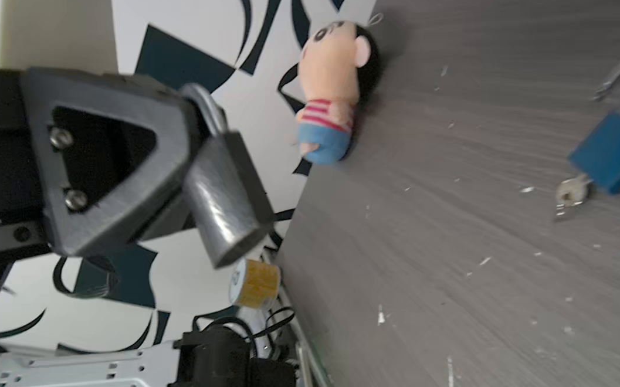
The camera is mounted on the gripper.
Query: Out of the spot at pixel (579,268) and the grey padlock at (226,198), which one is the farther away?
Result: the spot at pixel (579,268)
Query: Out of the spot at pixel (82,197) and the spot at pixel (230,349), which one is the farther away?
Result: the spot at pixel (230,349)
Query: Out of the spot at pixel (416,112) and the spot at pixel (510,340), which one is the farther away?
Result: the spot at pixel (416,112)
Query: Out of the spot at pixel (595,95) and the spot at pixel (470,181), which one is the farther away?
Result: the spot at pixel (470,181)
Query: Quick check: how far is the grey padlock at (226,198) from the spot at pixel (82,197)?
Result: around 7.4 cm
